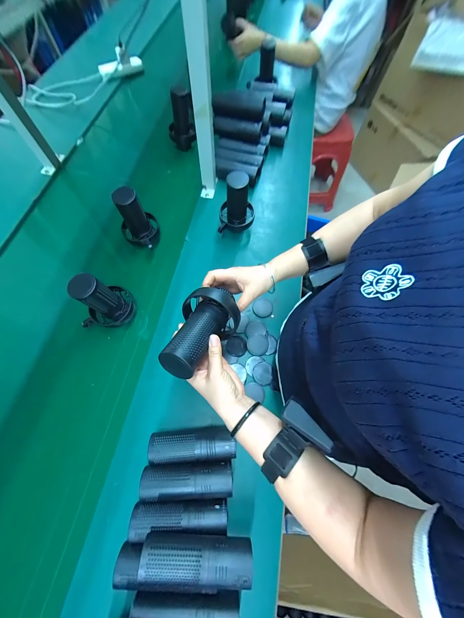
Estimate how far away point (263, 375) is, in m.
0.519
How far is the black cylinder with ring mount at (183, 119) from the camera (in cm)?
78.1
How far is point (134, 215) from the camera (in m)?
0.536
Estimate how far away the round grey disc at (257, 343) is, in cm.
54.4
